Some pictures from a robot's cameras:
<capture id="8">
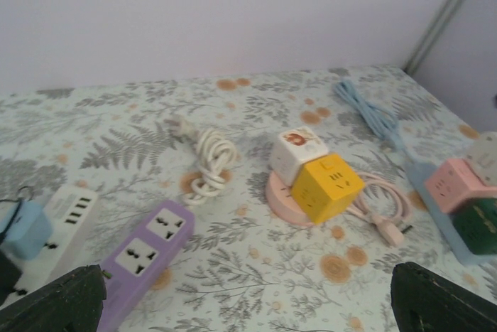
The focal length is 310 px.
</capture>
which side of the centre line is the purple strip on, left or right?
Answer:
left
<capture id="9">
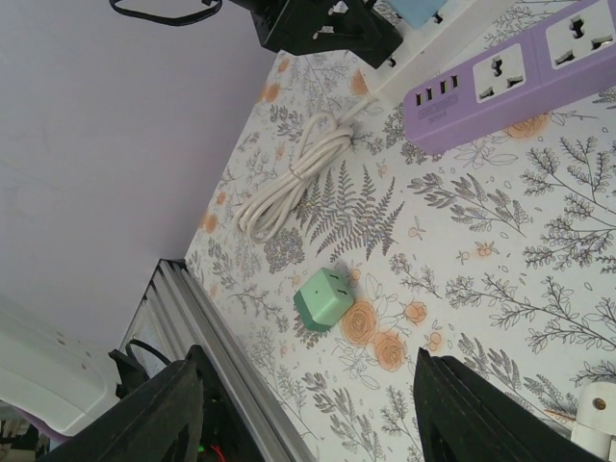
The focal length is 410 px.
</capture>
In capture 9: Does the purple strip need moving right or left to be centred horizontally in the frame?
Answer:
left
